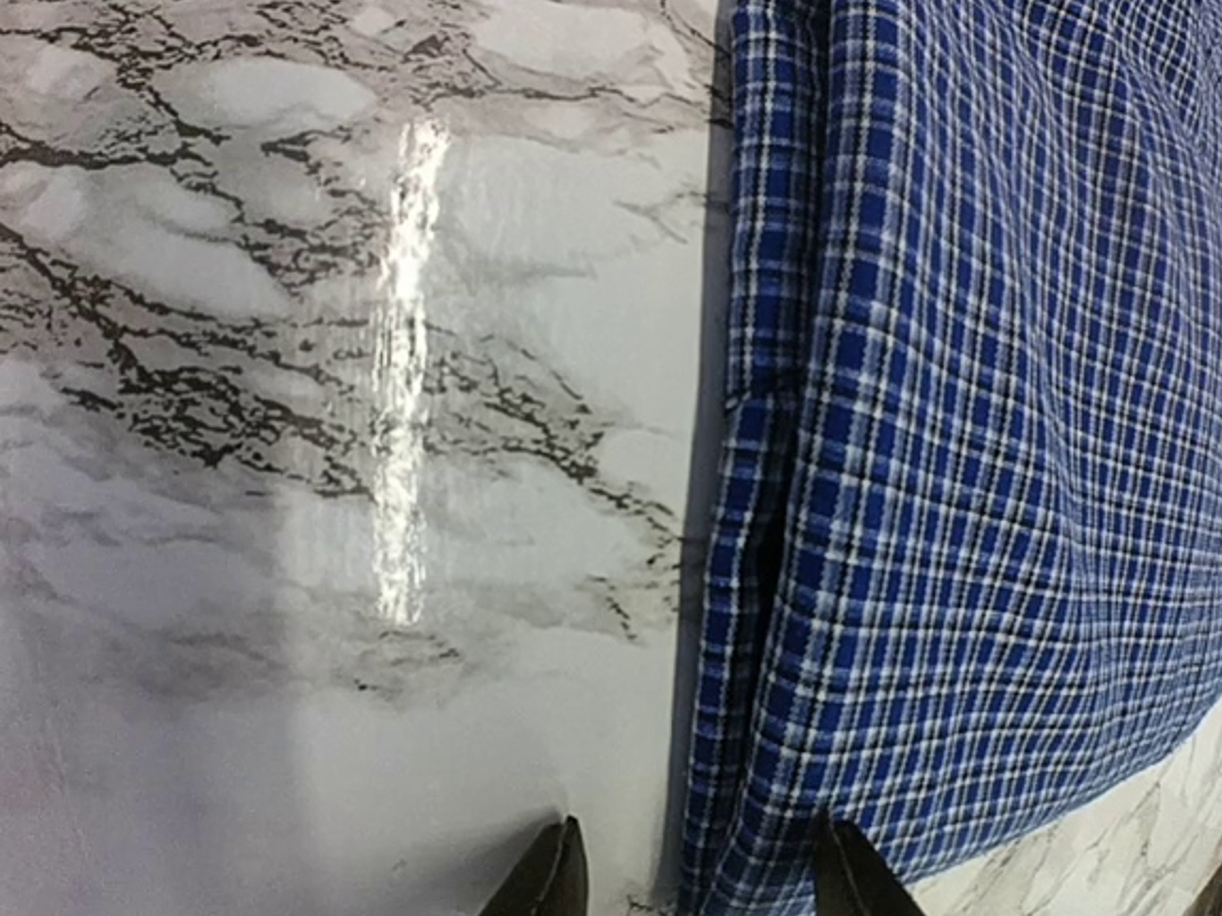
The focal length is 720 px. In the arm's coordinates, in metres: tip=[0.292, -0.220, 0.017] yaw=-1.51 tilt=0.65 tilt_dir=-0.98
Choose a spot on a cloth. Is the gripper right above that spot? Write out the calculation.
Cloth: pixel (1008, 447)
Where the gripper would land: (655, 818)
Offset right in the picture ≈ 0.056 m
Offset up in the picture ≈ 0.057 m
Picture right, in the arm's axes = (cos(yaw), sin(yaw)) = (cos(-1.51), sin(-1.51)) = (0.061, -0.998)
Picture up, in the arm's axes = (-sin(yaw), cos(yaw)) = (0.998, 0.061)
Move = offset right × picture right + offset up × picture up = 0.056 × (0.061, -0.998) + 0.057 × (0.998, 0.061) = (0.060, -0.052) m
Target = tip + move = (0.292, -0.220) + (0.060, -0.052) = (0.352, -0.272) m
Length of the move = √(0.060² + (-0.052)²) = 0.079 m
Lined up (within 0.02 m)? 0.079 ≥ 0.02, so no
